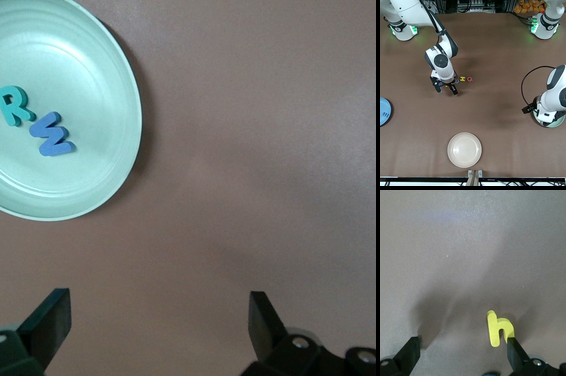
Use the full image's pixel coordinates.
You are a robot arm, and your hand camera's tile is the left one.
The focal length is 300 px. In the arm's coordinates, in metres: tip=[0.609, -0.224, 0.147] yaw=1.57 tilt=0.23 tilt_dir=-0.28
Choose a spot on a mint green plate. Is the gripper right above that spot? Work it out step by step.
Mint green plate: pixel (32, 106)
Where the gripper would land: (178, 208)
Error right in the picture ≈ -0.134 m
Error up in the picture ≈ 0.102 m
Picture right, in the arm's axes = (cos(yaw), sin(yaw)) = (cos(1.57), sin(1.57)) = (0.001, 1.000)
Picture up, in the arm's axes = (-sin(yaw), cos(yaw)) = (-1.000, 0.001)
Move = error right × picture right + error up × picture up = -0.134 × (0.001, 1.000) + 0.102 × (-1.000, 0.001) = (-0.102, -0.134) m
New position = tip + move = (0.609, -0.224) + (-0.102, -0.134) = (0.507, -0.358) m
Distance to move = √((-0.102)² + (-0.134)²) = 0.168 m
Lined up (within 0.02 m)? 0.168 ≥ 0.02, so no
